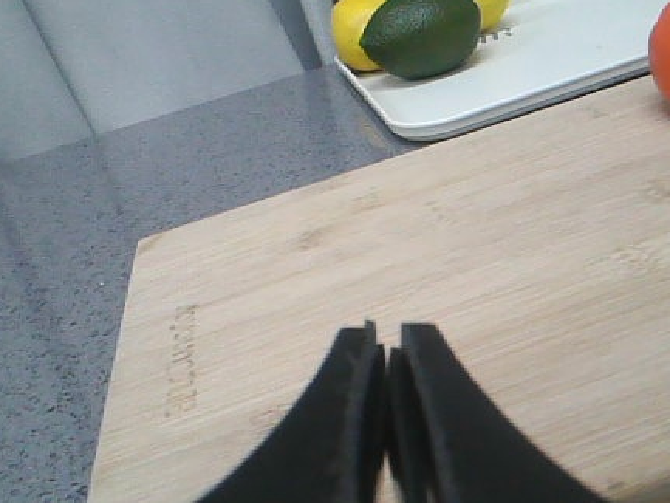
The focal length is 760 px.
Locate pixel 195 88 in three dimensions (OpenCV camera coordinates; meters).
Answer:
(-0.121, -0.141, 0.661)

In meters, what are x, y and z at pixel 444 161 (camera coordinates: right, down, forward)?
(0.053, -0.044, 0.364)

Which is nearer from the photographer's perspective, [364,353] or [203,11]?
[364,353]

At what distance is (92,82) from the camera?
0.64 metres

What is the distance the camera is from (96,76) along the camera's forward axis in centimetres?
64.2

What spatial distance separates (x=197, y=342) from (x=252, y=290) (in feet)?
0.11

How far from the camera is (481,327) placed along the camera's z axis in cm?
23.9

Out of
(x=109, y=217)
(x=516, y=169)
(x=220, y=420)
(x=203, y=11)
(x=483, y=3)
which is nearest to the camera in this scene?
(x=220, y=420)

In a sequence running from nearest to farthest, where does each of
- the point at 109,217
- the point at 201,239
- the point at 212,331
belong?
1. the point at 212,331
2. the point at 201,239
3. the point at 109,217

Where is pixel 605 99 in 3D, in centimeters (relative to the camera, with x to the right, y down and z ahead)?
(13.9, -7.8, 37.8)

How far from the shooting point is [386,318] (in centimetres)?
25.9

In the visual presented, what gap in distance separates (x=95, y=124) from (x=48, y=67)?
5.9 cm

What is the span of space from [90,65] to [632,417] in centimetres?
56.2

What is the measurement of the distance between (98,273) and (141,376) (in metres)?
0.15

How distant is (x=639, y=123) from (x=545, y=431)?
20.3 centimetres

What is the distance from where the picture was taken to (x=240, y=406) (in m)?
0.24

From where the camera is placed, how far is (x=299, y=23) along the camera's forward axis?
26.42 inches

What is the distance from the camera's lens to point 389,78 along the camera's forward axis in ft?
1.86

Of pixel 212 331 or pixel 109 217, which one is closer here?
pixel 212 331

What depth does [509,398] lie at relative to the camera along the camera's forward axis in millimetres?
208

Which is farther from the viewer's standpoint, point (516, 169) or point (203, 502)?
point (516, 169)

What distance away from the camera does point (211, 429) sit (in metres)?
0.23

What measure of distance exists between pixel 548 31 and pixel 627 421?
0.43 metres
